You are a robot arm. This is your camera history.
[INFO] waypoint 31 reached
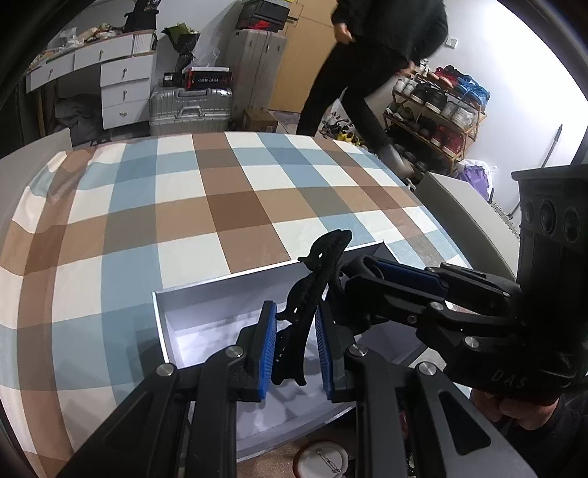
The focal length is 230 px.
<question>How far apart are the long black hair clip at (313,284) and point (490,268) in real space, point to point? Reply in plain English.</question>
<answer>Just about 45.3 cm.</answer>
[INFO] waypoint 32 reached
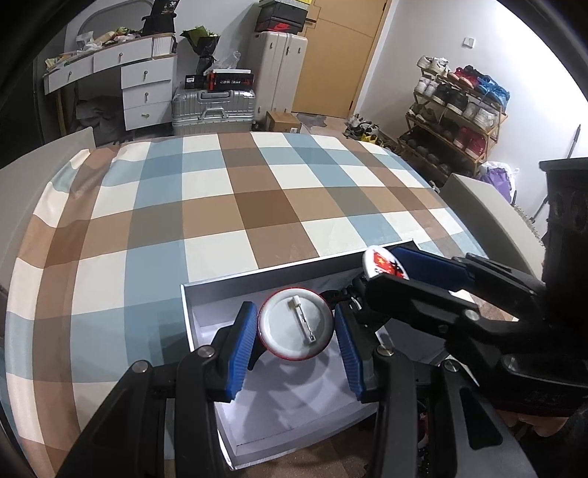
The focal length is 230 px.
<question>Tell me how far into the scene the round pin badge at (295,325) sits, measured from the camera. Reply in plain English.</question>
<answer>Its depth is about 11.5 cm.</answer>
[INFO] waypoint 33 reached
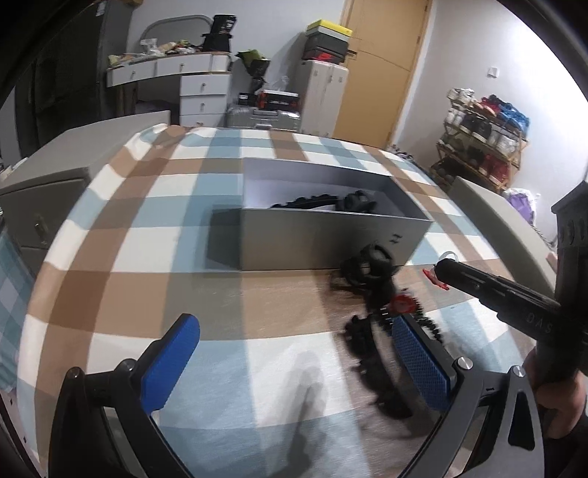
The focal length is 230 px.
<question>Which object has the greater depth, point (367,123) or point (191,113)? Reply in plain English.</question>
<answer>Point (367,123), I'd say.</answer>
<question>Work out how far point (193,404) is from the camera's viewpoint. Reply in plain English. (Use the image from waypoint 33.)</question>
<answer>It's about 10.3 cm away.</answer>
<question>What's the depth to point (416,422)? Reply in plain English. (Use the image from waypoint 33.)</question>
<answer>Roughly 10.8 cm.</answer>
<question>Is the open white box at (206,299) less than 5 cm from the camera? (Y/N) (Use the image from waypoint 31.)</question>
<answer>N</answer>
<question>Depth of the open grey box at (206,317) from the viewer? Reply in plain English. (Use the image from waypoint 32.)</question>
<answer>Close to 14.2 cm.</answer>
